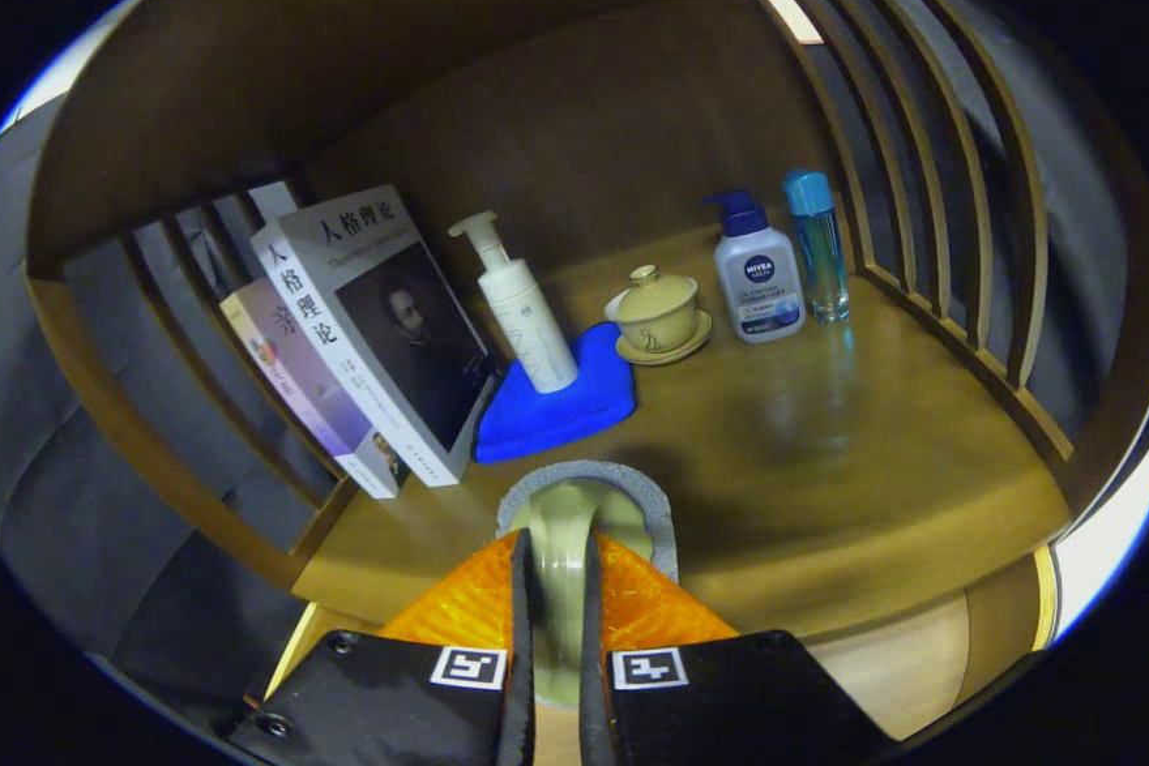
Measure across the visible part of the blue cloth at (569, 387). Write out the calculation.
Physical span ≈ 12.9 cm
Edges: (482, 418), (629, 367)
Span in pixels = √((629 − 482)² + (418 − 367)²) = 156 px
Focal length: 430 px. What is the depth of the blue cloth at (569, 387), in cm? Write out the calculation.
Distance from the camera = focal length × physical span / span in pixels = 430 × 12.9 / 156 = 35.6 cm
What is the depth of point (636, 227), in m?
0.380
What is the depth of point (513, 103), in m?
0.323
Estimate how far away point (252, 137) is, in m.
0.229
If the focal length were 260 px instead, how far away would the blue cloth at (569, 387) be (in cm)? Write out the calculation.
Distance from the camera = focal length × physical span / span in pixels = 260 × 12.9 / 156 = 21.5 cm
